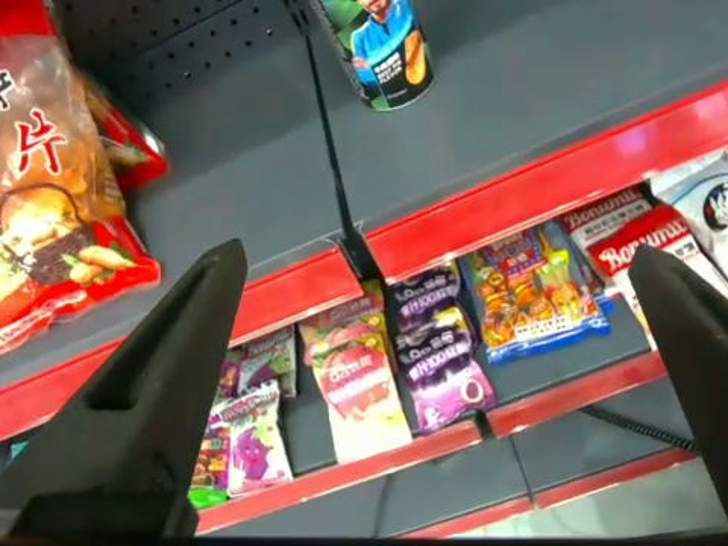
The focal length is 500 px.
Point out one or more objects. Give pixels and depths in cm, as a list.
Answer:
- green-and-black chip can (381, 55): 34.8 cm
- shelf (557, 160): 29.7 cm
- red snack bag (25, 197): 37.3 cm

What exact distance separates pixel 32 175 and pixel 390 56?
0.27 m

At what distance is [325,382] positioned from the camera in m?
0.72

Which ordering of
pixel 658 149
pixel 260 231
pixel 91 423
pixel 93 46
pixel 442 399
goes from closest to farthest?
1. pixel 91 423
2. pixel 658 149
3. pixel 260 231
4. pixel 93 46
5. pixel 442 399

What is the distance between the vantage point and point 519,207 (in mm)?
313

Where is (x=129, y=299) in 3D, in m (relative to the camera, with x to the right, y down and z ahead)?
(-0.173, 0.020, 0.385)

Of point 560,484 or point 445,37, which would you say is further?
point 560,484

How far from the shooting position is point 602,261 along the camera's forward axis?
2.092ft

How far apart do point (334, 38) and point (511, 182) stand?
161 mm

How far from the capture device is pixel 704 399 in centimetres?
9.1

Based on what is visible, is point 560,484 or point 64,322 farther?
point 560,484

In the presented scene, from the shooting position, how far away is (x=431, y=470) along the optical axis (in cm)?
99.7

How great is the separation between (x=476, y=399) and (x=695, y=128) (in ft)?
1.42

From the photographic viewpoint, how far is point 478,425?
25.10 inches

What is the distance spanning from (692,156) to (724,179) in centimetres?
41.5

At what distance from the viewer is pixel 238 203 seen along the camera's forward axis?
0.40 metres

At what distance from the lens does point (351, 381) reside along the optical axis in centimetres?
70.7

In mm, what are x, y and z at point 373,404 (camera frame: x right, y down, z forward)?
(15, 180, 682)
